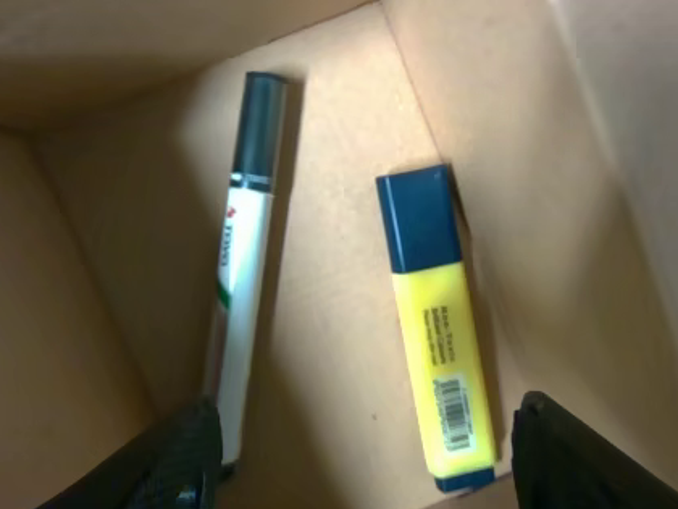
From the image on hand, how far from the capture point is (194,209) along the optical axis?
185 mm

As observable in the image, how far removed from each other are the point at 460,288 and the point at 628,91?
0.304 feet

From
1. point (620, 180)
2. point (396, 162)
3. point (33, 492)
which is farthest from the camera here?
point (396, 162)

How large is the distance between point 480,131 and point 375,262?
0.066 meters

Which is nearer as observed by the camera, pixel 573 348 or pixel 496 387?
pixel 573 348

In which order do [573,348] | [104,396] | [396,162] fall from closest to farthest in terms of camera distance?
[573,348] < [104,396] < [396,162]

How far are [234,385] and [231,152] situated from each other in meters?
0.079

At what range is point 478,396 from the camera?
0.585 feet

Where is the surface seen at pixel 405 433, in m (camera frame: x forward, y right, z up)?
(0.196, 0.025, -0.067)

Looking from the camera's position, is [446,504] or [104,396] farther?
[446,504]

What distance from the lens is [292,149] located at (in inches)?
7.24

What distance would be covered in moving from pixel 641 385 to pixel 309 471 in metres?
0.124

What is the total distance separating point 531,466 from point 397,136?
12.7cm

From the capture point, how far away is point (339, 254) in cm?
18.9

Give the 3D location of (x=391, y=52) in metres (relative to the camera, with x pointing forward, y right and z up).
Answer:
(0.182, 0.019, 0.071)

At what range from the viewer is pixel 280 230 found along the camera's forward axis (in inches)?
7.35

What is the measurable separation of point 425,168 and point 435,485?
0.390 feet

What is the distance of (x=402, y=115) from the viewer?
18.5cm

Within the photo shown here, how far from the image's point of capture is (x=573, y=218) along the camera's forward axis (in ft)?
0.367

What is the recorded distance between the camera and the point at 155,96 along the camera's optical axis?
0.587 ft

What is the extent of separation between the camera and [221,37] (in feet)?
0.512

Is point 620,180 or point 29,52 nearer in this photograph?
point 620,180

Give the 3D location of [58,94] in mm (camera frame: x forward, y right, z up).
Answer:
(151, -79, 45)
